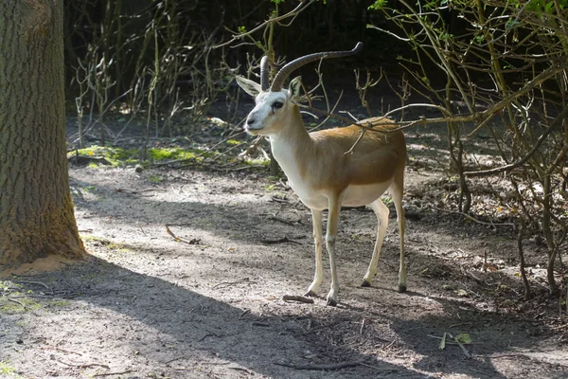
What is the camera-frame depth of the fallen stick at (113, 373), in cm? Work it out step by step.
Edge pixels: (92, 376), (134, 370)
Real size across the view ~ 24.7 cm
Size in pixels = sqrt((134 - 92)**2 + (376 - 370)**2) = 42 px
Focal length ~ 1530 px
Distance from the camera = focal length * real size / size in pixels = 1530 * 24.7 / 42 = 899.8 cm
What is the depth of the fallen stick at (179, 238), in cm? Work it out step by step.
Edge pixels: (165, 227), (199, 243)
Real size across the view ~ 36.6 cm
Size in pixels = sqrt((199 - 165)**2 + (243 - 227)**2) = 38 px
Distance from the camera = focal length * real size / size in pixels = 1530 * 36.6 / 38 = 1473.6 cm
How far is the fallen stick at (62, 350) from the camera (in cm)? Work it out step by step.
Edge pixels: (42, 346), (82, 354)
Real size across the view ~ 25.2 cm
Size in pixels = sqrt((82 - 42)**2 + (354 - 346)**2) = 41 px
Distance from the camera = focal length * real size / size in pixels = 1530 * 25.2 / 41 = 940.4 cm
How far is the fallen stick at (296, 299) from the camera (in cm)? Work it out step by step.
Edge pixels: (282, 297), (313, 300)
Real size across the view ~ 24.6 cm
Size in pixels = sqrt((313 - 282)**2 + (300 - 297)**2) = 31 px
Distance from the camera = focal length * real size / size in pixels = 1530 * 24.6 / 31 = 1214.1 cm
